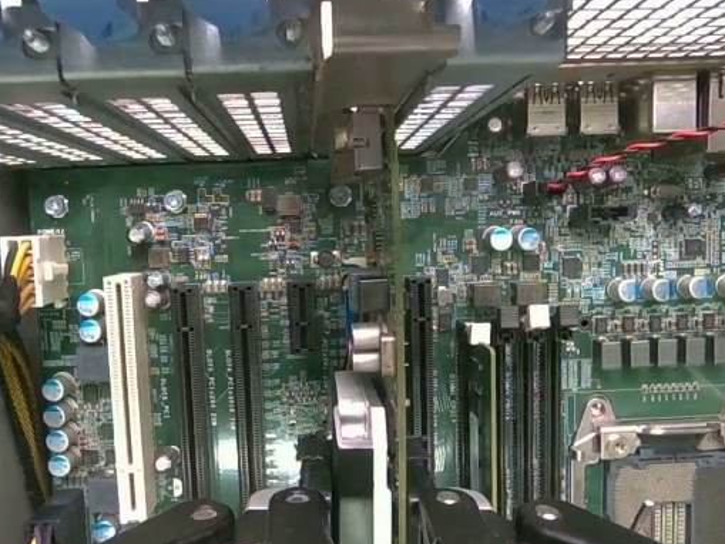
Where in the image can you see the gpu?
(369, 449)

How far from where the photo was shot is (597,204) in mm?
206

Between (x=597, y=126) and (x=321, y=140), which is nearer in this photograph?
(x=321, y=140)

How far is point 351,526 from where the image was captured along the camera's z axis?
12.0 centimetres

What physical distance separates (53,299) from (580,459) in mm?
196

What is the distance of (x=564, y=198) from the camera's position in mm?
206

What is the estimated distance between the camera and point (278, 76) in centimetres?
9.4

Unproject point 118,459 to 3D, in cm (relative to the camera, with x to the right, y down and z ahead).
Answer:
(-8.4, 6.4, 18.7)

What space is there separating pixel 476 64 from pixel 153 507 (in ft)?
0.595

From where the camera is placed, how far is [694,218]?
0.211 metres

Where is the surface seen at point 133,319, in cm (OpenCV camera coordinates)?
(-7.7, 1.6, 18.5)

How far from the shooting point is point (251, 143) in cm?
16.0

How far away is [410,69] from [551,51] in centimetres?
2.3

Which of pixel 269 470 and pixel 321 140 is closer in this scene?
pixel 321 140

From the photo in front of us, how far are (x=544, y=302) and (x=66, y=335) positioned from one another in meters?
0.173

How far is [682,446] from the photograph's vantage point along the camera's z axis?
21.5cm

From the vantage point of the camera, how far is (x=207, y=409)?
0.200m

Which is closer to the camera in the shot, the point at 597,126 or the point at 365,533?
the point at 365,533
